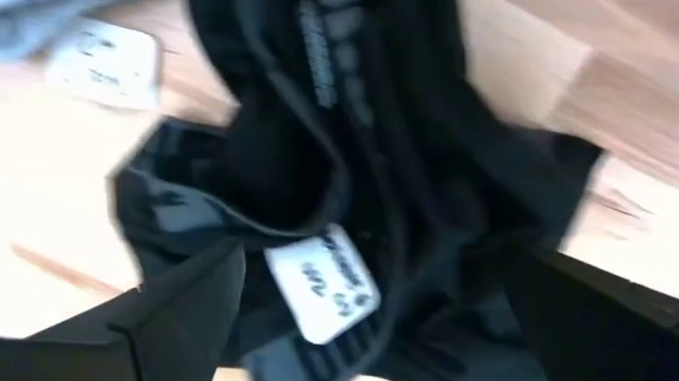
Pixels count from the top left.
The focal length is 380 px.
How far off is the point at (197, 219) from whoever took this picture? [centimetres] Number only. 15.3
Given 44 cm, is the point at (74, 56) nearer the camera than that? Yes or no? Yes.
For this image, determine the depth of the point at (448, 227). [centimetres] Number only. 12.6
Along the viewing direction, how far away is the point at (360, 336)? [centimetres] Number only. 15.0
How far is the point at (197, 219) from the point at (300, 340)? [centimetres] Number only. 6.4
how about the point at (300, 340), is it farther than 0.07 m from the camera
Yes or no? Yes.
